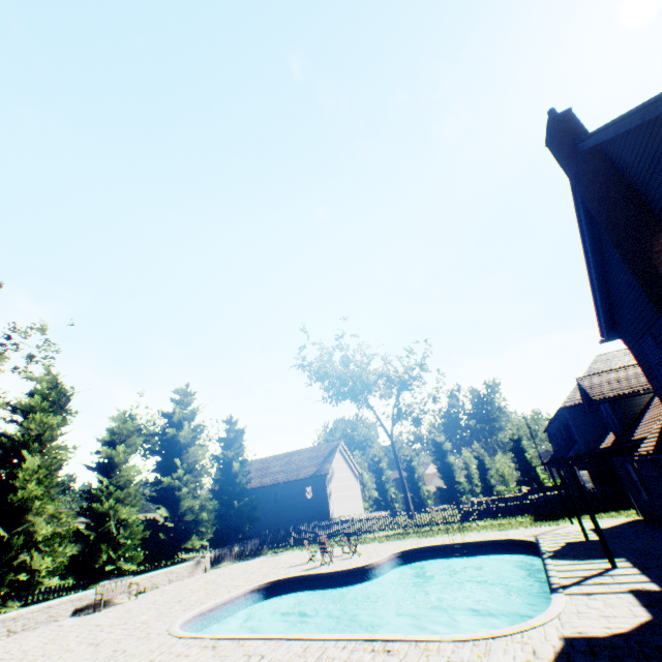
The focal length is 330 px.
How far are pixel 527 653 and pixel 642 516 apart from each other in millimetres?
16218

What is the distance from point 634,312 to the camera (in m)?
10.3

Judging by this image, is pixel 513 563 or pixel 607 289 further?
pixel 513 563

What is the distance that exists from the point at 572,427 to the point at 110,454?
33.2 meters

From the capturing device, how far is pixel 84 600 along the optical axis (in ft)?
51.6

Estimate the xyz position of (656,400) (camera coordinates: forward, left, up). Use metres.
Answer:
(14.08, -13.84, -2.97)

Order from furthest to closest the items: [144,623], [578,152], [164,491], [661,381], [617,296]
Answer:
[164,491], [144,623], [617,296], [661,381], [578,152]

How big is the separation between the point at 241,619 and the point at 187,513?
40.8 ft

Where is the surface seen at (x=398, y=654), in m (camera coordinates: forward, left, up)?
(6.94, -1.42, -6.77)

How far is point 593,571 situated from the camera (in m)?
10.0

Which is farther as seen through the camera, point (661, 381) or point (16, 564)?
point (16, 564)

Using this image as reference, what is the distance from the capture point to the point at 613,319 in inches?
465

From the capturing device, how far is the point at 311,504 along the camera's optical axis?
4050 cm

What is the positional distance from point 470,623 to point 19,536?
21624mm

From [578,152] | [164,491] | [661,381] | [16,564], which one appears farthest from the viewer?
[164,491]

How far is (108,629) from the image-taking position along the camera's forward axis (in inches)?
480

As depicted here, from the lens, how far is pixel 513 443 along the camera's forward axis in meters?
49.7

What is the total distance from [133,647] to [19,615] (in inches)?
327

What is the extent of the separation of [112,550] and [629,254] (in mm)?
27594

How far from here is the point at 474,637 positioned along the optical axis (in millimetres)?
7035

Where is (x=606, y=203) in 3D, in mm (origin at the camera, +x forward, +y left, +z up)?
(8375, -6975, 3232)

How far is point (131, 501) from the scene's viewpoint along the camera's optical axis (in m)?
21.3

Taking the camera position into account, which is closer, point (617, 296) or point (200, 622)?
point (617, 296)
